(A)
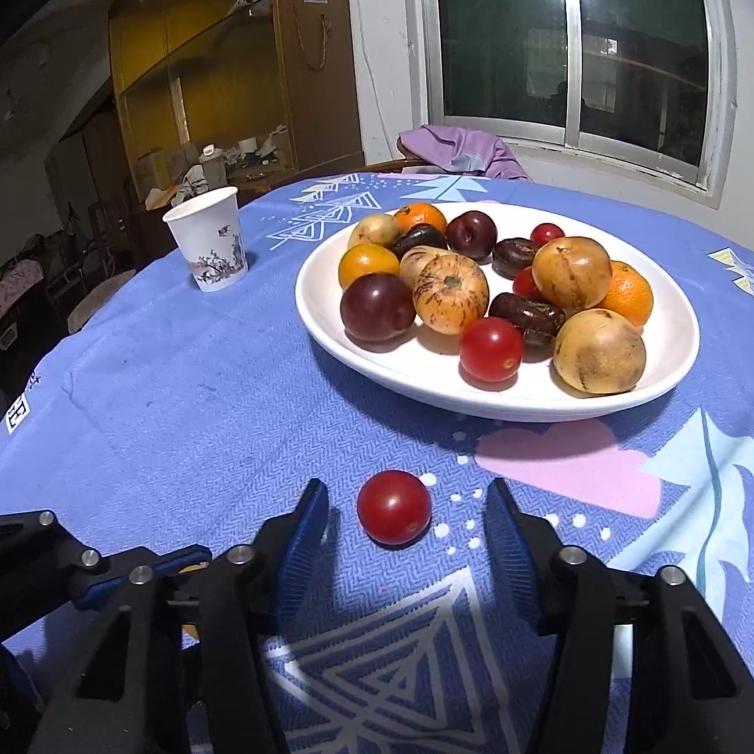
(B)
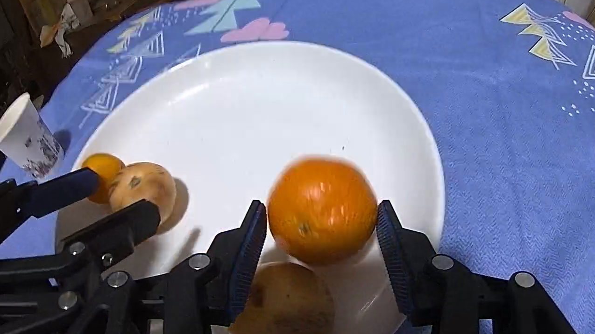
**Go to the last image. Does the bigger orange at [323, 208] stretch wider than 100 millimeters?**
Nope

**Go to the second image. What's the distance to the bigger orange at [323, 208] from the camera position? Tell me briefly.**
The bigger orange at [323, 208] sits 105 millimeters from the camera.

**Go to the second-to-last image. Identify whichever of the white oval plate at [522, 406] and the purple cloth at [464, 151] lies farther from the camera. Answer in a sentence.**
In terms of distance to the camera, between the white oval plate at [522, 406] and the purple cloth at [464, 151] the larger belongs to the purple cloth.

